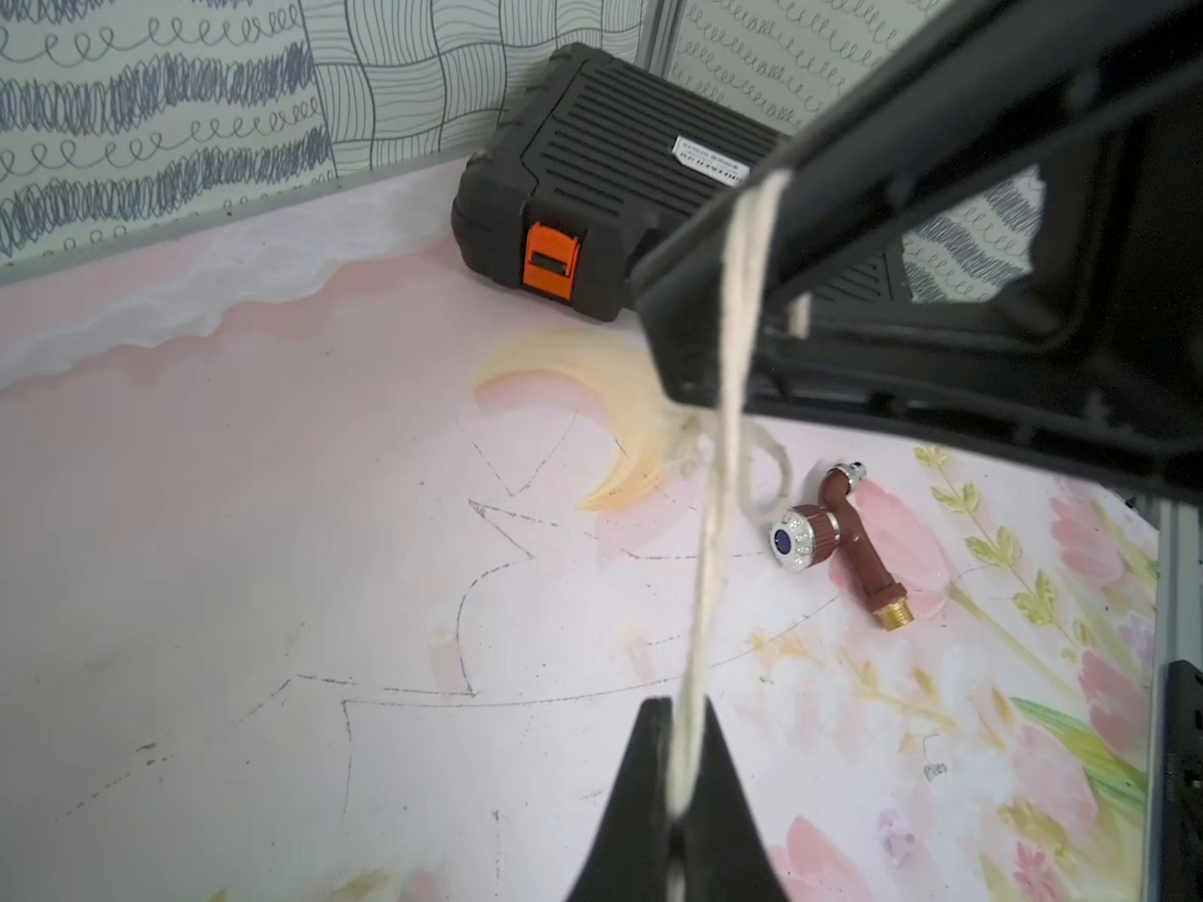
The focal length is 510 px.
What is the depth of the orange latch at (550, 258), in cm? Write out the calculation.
Actual span: about 4.6 cm
Opposite edges: (545, 292), (555, 229)
Apparent span = sqrt((555 - 545)^2 + (292 - 229)^2) = 64 px
Distance = focal length * actual span / apparent span = 510 * 4.6 / 64 = 36.7 cm
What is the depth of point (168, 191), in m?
0.351
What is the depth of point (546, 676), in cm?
26.9
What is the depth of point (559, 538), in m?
0.310
